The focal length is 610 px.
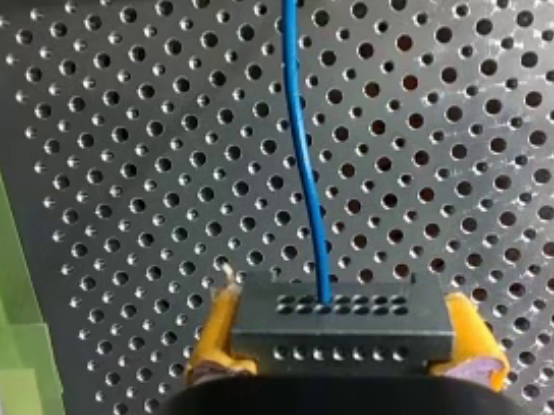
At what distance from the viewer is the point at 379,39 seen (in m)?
0.314

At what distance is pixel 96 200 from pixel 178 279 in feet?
0.209

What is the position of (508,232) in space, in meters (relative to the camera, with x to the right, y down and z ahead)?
(0.124, 0.014, 0.319)

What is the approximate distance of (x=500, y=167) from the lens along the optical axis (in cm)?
31.4

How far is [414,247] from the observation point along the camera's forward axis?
330 millimetres

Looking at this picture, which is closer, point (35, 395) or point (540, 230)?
point (540, 230)

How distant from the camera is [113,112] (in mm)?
347

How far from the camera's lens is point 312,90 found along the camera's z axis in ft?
1.066

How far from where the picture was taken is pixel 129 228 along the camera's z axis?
358mm

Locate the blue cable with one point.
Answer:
(306, 153)

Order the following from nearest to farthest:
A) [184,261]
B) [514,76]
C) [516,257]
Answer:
[514,76] < [516,257] < [184,261]

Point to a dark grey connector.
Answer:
(343, 326)

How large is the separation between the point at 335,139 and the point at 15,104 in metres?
0.178

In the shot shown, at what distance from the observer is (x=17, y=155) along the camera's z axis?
14.24 inches

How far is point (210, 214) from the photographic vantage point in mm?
347

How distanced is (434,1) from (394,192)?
0.326 feet

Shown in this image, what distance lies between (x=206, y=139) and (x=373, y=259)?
113 mm

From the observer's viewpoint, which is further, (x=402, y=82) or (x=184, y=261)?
(x=184, y=261)

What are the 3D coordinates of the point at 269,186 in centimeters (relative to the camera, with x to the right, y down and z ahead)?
(-0.4, -1.2, 34.0)
